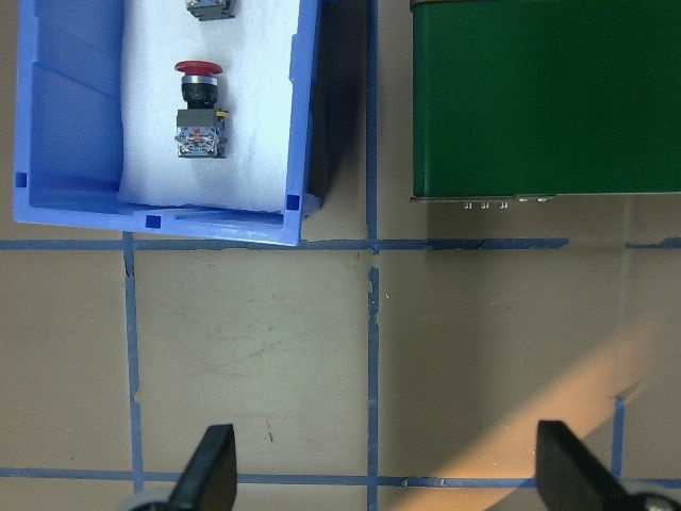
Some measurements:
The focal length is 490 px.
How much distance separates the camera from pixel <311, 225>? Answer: 47.7 centimeters
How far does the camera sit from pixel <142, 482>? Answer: 51.3 centimeters
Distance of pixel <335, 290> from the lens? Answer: 48.2 centimeters
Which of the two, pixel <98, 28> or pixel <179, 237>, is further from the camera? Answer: Pixel <179, 237>
